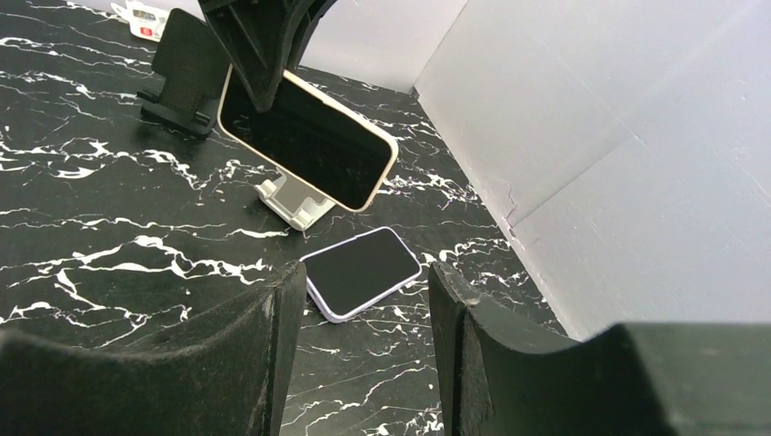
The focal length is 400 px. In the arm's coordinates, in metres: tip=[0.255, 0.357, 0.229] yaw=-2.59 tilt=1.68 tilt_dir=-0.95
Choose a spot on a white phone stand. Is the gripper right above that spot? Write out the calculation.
White phone stand: pixel (290, 197)
Spot straight below the gripper: below the image
Error right in the image ~ -0.004 m
Error up in the image ~ 0.229 m
Image right, in the arm's axes = (cos(yaw), sin(yaw)) = (cos(-2.59), sin(-2.59)) = (-0.852, -0.524)
Image up, in the arm's axes = (-sin(yaw), cos(yaw)) = (0.524, -0.852)
Move = error right * image right + error up * image up = -0.004 * (-0.852, -0.524) + 0.229 * (0.524, -0.852) = (0.123, -0.193) m
Target = tip + move = (0.255, 0.357) + (0.123, -0.193) = (0.378, 0.164) m
Length of the move = sqrt(0.123**2 + (-0.193)**2) = 0.229 m
Lined up (within 0.02 m)? 0.229 >= 0.02, so no
